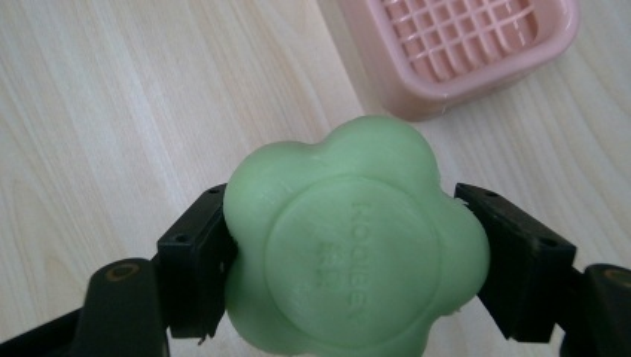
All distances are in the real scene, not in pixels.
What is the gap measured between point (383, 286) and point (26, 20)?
0.225 meters

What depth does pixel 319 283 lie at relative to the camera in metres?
0.065

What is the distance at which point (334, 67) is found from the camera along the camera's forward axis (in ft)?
0.554

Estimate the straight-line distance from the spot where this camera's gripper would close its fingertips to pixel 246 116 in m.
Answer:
0.081

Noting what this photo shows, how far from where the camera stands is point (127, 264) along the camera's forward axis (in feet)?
0.213

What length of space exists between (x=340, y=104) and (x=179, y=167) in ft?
0.293

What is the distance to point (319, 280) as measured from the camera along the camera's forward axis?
6.5 centimetres

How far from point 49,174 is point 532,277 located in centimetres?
21.0

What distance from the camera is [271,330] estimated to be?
70 millimetres

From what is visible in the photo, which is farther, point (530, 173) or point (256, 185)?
point (530, 173)

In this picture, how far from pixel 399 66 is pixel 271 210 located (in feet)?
0.325

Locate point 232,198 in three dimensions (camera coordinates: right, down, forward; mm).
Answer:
(-18, 4, 70)

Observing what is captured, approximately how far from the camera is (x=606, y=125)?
0.546 feet

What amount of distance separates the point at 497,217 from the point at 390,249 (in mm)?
31

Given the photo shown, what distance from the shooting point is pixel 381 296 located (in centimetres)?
6.4

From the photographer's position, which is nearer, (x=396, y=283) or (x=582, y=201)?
(x=396, y=283)

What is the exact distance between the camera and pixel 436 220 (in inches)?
2.63

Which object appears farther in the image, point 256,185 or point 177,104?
point 177,104

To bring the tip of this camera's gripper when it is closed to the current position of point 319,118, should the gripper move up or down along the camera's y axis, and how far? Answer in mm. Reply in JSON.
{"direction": "up", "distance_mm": 38}

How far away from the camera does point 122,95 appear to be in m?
0.169

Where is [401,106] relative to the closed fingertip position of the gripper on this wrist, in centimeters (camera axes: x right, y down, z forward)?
(3.2, -4.1, 4.1)

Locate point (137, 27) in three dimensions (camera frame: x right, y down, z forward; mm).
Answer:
(-95, -81, 171)

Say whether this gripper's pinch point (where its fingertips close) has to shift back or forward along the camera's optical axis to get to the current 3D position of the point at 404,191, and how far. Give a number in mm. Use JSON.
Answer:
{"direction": "back", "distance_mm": 47}

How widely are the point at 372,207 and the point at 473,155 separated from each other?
0.415 feet

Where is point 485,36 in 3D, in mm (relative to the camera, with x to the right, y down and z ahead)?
(82, -68, 153)
